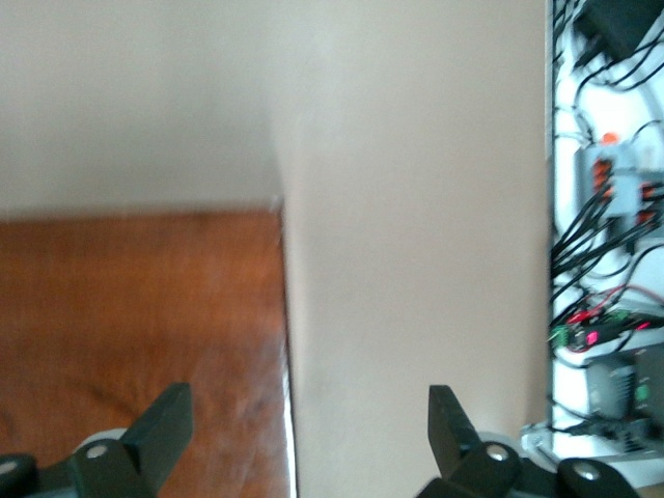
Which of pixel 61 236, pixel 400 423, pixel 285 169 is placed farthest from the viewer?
pixel 400 423

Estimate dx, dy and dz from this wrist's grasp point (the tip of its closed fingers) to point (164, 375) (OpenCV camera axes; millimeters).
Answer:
(-118, 29, 136)

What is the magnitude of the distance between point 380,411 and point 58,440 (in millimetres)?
368

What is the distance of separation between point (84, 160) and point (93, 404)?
318 millimetres

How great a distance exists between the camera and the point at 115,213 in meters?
0.293

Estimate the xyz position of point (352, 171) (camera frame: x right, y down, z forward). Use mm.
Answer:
(22, -105, 516)

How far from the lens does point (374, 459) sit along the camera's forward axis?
54.3 cm

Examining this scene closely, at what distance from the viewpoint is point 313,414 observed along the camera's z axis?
530 mm

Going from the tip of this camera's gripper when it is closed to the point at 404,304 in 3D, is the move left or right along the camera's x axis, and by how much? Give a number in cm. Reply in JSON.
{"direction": "right", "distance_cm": 10.2}

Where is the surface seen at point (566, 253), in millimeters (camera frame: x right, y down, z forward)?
(321, 0, 553)

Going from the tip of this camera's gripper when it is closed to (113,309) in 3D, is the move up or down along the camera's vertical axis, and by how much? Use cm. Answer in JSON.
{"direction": "up", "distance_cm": 2.1}

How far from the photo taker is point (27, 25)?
469mm

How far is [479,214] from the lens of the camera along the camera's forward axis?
537 millimetres

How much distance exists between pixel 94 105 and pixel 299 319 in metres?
0.361

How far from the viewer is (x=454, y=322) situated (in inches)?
21.36

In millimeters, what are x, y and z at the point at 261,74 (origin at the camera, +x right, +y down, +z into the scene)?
(-91, -223, 499)

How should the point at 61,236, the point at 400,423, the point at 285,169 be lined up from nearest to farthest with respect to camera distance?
the point at 61,236 < the point at 285,169 < the point at 400,423

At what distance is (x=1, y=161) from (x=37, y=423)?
1.136 ft

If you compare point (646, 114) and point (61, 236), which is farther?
point (646, 114)

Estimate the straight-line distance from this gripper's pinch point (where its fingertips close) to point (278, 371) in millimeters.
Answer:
150

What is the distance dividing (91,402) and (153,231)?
13.5 centimetres

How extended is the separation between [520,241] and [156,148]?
48.8 cm

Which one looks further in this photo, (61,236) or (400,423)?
(400,423)

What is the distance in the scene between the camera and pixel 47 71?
1.555ft

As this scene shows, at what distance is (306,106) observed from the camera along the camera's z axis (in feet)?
1.661

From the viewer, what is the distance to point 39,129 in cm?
47.7

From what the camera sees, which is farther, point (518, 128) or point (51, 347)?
point (518, 128)
